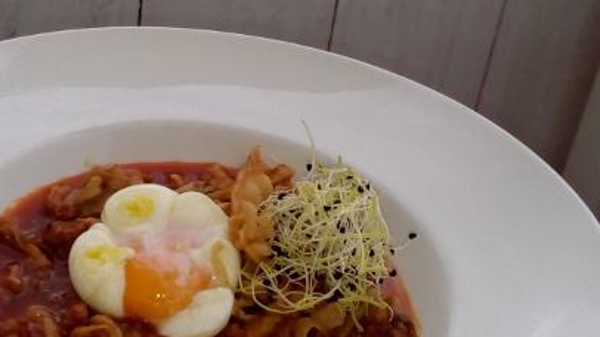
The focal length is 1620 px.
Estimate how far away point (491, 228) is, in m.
0.551
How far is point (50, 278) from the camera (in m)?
0.556
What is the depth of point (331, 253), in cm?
54.1
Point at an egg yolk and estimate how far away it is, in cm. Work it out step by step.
Location: (160, 288)
Opposite edges: (124, 291), (209, 284)
Size in pixels = √((209 − 124)² + (291 − 284)²) = 85 px
Physical size ≈ 2.8 cm
Depth = focal length × physical size ÷ size in pixels = 1620 × 2.8 ÷ 85 = 53.4 cm
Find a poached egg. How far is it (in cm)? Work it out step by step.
Location: (160, 262)
Opposite edges: (82, 234), (234, 288)
Size in pixels = √((234 − 82)² + (288 − 234)²) = 161 px
Physical size ≈ 5.5 cm
Depth = focal length × physical size ÷ size in pixels = 1620 × 5.5 ÷ 161 = 55.3 cm
